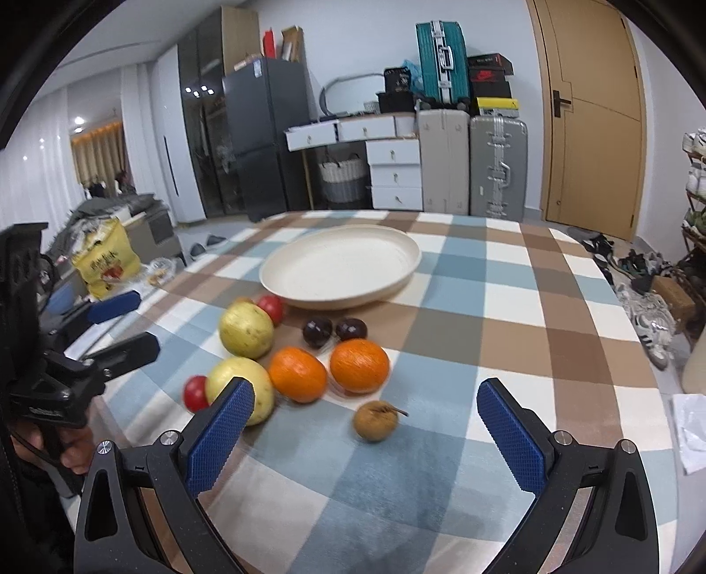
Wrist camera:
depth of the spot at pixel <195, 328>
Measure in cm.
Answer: 31.1 cm
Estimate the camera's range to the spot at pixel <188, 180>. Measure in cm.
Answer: 267.7 cm
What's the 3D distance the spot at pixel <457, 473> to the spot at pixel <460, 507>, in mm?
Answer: 26 mm
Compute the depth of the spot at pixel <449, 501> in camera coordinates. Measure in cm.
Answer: 13.3 cm
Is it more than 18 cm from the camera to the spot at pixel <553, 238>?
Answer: yes
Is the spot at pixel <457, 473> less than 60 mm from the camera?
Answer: no
